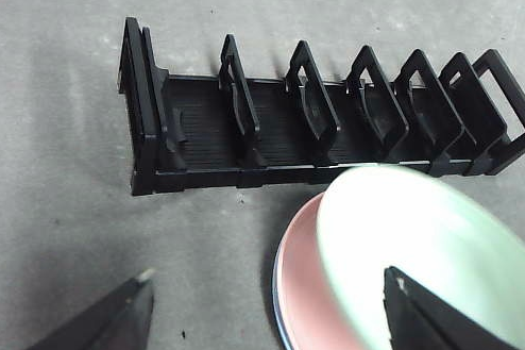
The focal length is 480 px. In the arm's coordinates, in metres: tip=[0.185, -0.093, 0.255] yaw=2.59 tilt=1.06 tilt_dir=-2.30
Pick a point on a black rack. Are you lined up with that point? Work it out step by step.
Black rack: pixel (326, 120)
Going straight down, the gripper lands: below the picture
Offset right in the picture ≈ 0.099 m
Offset up in the picture ≈ 0.231 m
Picture right, in the arm's axes = (cos(yaw), sin(yaw)) = (cos(2.59), sin(2.59)) = (-0.852, 0.524)
Picture up, in the arm's axes = (-sin(yaw), cos(yaw)) = (-0.524, -0.852)
Move = offset right · picture right + offset up · picture up = 0.099 · (-0.852, 0.524) + 0.231 · (-0.524, -0.852) = (-0.205, -0.145) m
New position = tip + move = (0.185, -0.093) + (-0.205, -0.145) = (-0.020, -0.238) m
Distance to move = √((-0.205)² + (-0.145)²) = 0.251 m
Lined up (within 0.02 m)? 0.251 ≥ 0.02, so no
